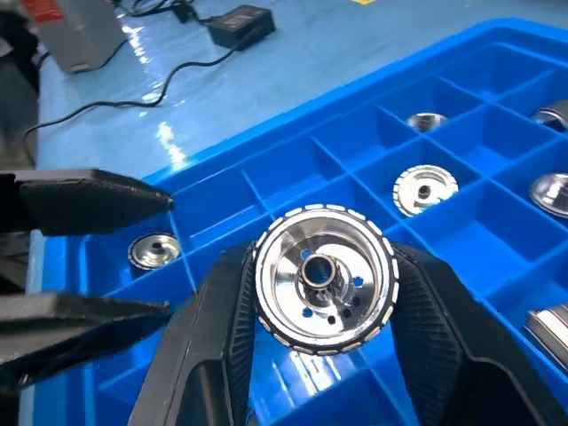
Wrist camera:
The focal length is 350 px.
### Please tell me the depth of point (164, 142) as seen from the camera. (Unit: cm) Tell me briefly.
It's about 36.1 centimeters away.

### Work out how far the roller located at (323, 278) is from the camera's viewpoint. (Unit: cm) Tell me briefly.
Estimated at 9.2 centimeters.

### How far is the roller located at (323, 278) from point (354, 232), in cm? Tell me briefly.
Around 1.4 centimeters.

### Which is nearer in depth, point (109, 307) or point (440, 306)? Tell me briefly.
I'd say point (440, 306).

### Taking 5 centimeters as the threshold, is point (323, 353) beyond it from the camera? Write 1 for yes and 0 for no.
1

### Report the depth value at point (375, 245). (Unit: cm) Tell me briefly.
Roughly 8.8 centimeters.

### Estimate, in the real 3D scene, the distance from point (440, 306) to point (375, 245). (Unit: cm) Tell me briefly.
That's roughly 2.3 centimeters.

